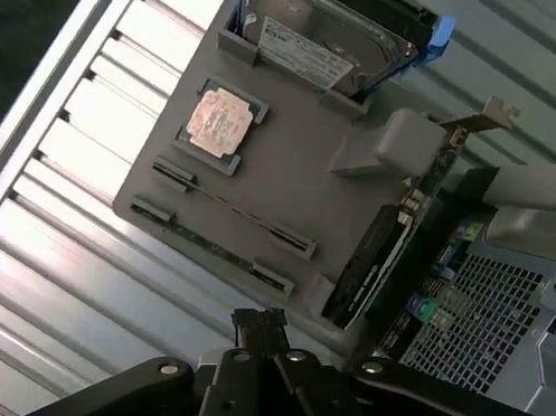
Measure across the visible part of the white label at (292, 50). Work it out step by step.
Physical size ≈ 6.0 cm
Opposite edges: (262, 34), (340, 77)
Size in pixels = √((340 − 262)² + (77 − 34)²) = 89 px
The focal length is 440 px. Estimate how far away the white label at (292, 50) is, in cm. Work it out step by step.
Distance from the camera = focal length × physical size ÷ size in pixels = 440 × 6.0 ÷ 89 = 29.7 cm
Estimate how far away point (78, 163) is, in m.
0.369
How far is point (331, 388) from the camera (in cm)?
9.1
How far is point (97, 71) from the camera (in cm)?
36.7
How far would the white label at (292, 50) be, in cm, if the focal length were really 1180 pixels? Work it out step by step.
Distance from the camera = focal length × physical size ÷ size in pixels = 1180 × 6.0 ÷ 89 = 79.6 cm
